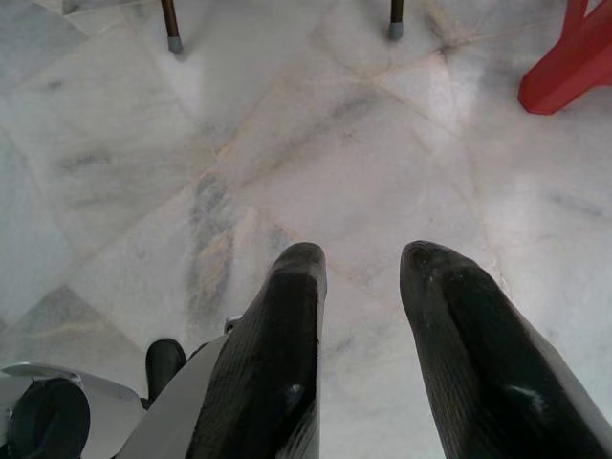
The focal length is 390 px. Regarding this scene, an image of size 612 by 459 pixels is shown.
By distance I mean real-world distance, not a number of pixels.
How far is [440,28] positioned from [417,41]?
0.047 meters

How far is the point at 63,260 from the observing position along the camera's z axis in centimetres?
70.9

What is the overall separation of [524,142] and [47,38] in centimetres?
91.4

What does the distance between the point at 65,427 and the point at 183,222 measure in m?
0.435

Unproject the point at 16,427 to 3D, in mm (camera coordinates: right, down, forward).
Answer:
(-194, 139, 265)

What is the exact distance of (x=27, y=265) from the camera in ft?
2.351

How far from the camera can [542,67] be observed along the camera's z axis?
1.992 feet

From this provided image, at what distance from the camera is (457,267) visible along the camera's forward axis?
0.074 m

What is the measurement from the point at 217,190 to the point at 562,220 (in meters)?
0.592

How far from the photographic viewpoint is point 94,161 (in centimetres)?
72.1

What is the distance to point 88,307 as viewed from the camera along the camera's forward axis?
27.43 inches

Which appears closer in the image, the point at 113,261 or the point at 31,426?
the point at 31,426

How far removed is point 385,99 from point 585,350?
0.534 meters

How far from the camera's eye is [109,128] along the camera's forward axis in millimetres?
723

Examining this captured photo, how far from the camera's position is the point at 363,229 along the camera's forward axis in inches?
26.38

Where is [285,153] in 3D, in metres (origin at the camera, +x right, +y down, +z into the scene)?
(-0.032, -0.124, 0.691)

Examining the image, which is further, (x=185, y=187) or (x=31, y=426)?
(x=185, y=187)

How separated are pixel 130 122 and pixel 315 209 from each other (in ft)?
1.241

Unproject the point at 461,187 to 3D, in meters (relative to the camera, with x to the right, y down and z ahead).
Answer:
(0.270, -0.061, 0.664)

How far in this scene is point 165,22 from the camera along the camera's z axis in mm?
712

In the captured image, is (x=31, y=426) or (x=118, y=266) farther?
(x=118, y=266)
